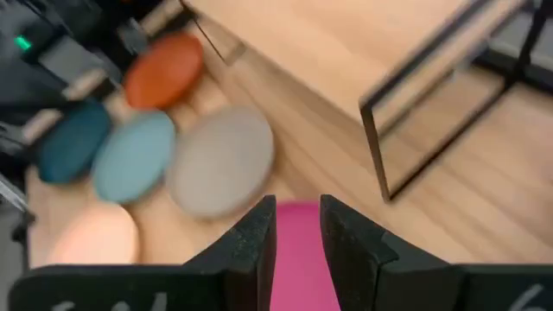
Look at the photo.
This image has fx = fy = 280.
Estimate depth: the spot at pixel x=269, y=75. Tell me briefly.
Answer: It's about 49.2 cm away.
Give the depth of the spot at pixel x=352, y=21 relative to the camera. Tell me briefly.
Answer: Approximately 26.2 cm.
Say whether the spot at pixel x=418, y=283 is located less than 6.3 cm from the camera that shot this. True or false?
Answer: True
